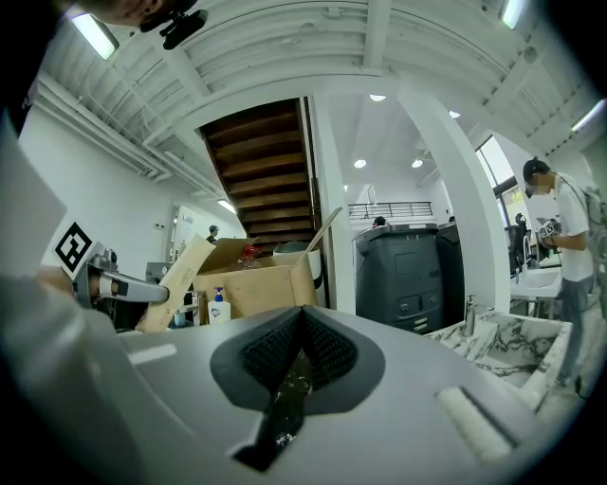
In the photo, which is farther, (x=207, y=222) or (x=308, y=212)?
(x=207, y=222)

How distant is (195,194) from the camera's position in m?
2.481

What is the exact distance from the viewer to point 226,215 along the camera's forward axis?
362.3 cm

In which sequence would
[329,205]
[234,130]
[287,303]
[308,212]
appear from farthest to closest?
[308,212] → [234,130] → [329,205] → [287,303]

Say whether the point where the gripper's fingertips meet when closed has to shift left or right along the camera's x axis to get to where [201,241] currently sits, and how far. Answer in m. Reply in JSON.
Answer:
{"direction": "left", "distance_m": 0.192}

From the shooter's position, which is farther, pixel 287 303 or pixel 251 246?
pixel 251 246

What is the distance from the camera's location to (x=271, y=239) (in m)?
2.638

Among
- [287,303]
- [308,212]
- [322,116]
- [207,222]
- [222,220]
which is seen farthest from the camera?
[222,220]

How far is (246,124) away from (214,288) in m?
1.720

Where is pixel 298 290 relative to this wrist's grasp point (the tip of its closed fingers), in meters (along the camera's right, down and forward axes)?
(-0.015, 0.130, 0.380)

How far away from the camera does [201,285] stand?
545 mm

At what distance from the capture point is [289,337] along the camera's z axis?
0.090 m

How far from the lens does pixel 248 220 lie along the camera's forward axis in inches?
91.31

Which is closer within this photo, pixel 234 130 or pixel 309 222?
pixel 234 130

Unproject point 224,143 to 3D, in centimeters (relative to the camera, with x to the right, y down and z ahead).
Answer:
(-103.1, -122.3, 150.9)

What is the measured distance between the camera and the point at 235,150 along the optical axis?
1.524 m

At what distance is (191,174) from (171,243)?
4.327 ft

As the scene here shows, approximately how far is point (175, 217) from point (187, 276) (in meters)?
3.010

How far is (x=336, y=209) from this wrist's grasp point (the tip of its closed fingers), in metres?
0.428

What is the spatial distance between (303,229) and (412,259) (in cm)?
185.7

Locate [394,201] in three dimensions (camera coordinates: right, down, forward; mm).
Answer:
(3785, -1568, 5397)

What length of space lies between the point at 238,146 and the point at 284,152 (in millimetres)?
585

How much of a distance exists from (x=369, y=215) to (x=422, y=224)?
5.418 metres

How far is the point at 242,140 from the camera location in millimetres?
1517

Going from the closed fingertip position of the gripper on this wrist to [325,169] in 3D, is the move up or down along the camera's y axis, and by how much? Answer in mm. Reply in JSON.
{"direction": "up", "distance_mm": 482}

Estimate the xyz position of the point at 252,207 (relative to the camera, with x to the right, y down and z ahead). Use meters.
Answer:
(-0.817, -0.482, 2.172)

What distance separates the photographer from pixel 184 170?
179.2 cm
